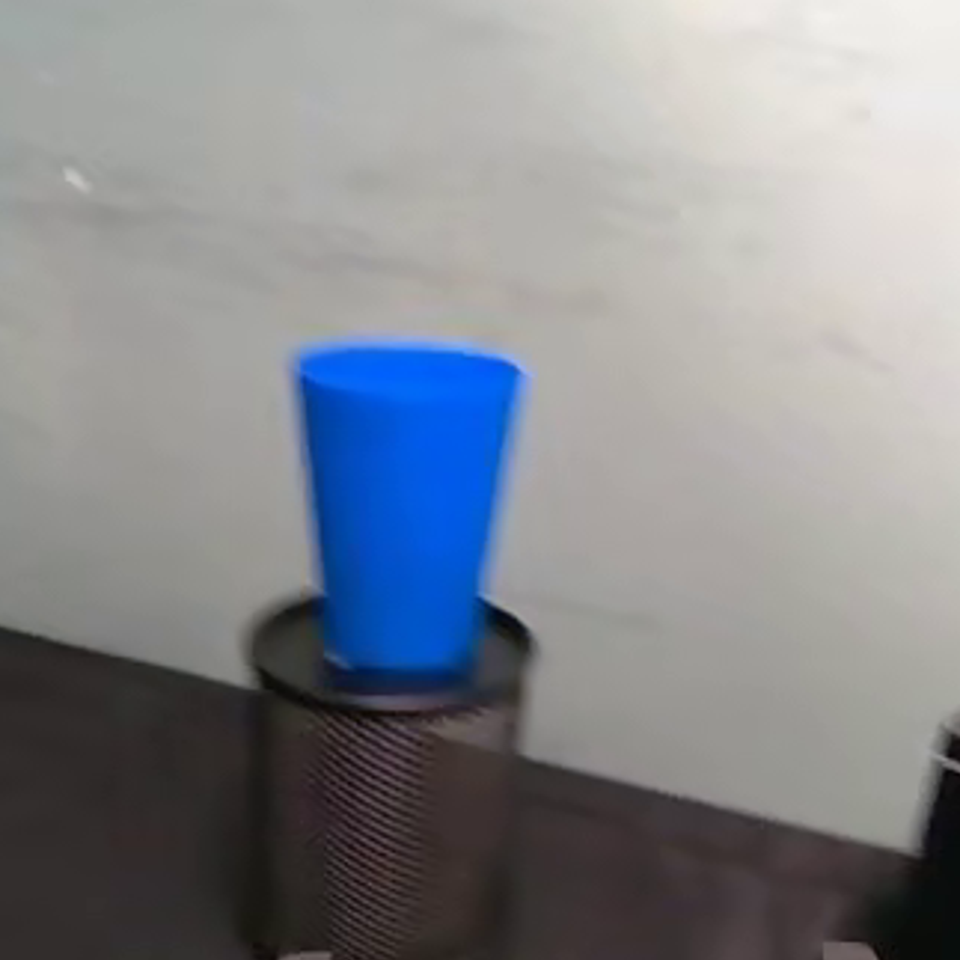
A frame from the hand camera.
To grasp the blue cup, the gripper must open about 5cm.
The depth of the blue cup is 28cm.
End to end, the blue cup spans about 9cm.
